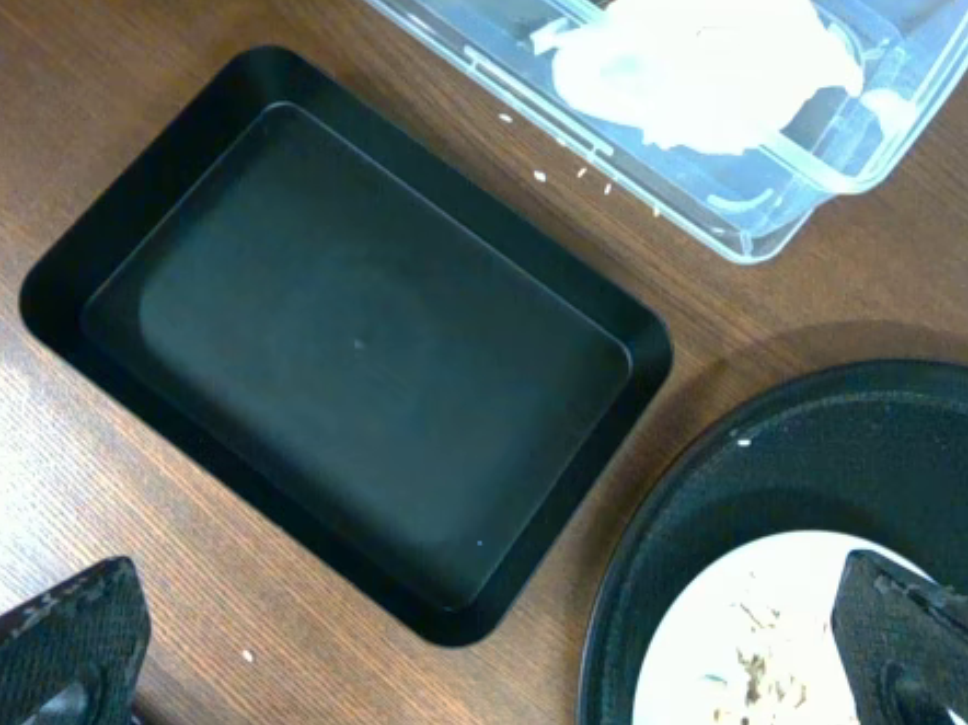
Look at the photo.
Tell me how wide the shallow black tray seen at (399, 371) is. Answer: 19.8 cm
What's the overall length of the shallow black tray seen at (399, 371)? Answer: 27.8 cm
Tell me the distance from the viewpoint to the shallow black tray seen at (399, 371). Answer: 37.4 cm
